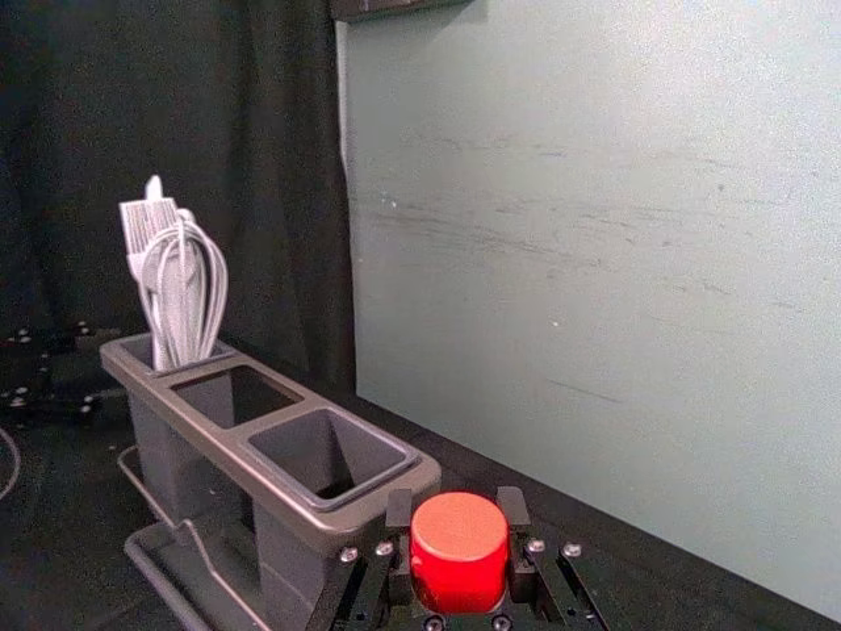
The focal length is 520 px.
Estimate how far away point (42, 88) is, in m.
0.72
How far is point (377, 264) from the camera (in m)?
0.97
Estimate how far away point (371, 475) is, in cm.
23.5
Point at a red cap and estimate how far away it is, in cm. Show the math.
Position in the image: (457, 551)
Endpoints: (410, 552), (510, 552)
Span in the image = 510 - 410 = 100 px
True span ≈ 2.6 cm
Distance from the camera = focal length · true span / span in the image = 520 · 2.6 / 100 = 13.5 cm
